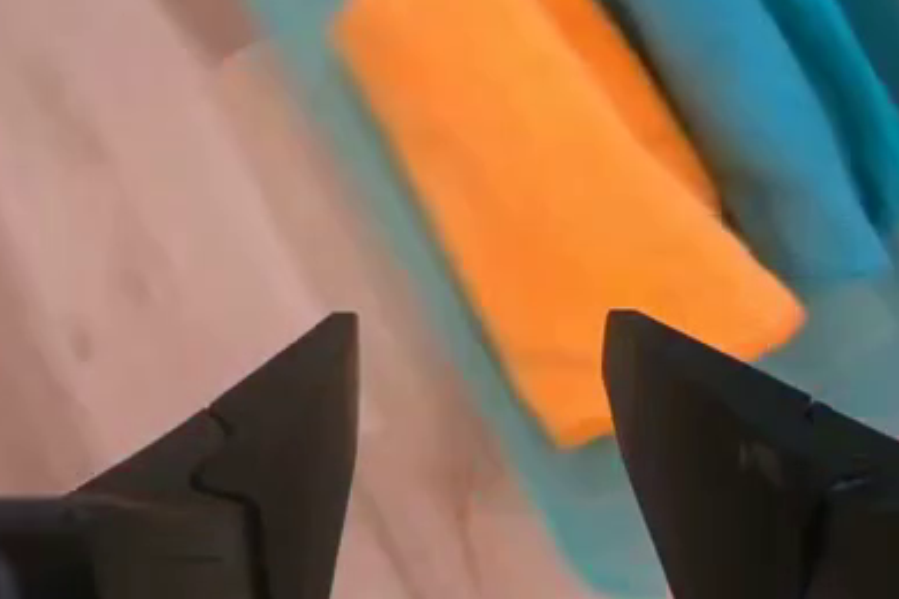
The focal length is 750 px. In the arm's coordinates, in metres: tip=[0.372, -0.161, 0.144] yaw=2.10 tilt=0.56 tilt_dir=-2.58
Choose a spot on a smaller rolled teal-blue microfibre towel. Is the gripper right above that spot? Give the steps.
Smaller rolled teal-blue microfibre towel: pixel (754, 54)
Where the gripper would land: (449, 351)
Offset right in the picture ≈ 0.101 m
Offset up in the picture ≈ 0.096 m
Picture right, in the arm's axes = (cos(yaw), sin(yaw)) = (cos(2.10), sin(2.10)) = (-0.505, 0.863)
Picture up, in the arm's axes = (-sin(yaw), cos(yaw)) = (-0.863, -0.505)
Move = offset right × picture right + offset up × picture up = 0.101 × (-0.505, 0.863) + 0.096 × (-0.863, -0.505) = (-0.134, 0.039) m
Target = tip + move = (0.372, -0.161) + (-0.134, 0.039) = (0.238, -0.122) m
Distance to move = √((-0.134)² + 0.039²) = 0.140 m
Lined up (within 0.02 m)? 0.140 ≥ 0.02, so no
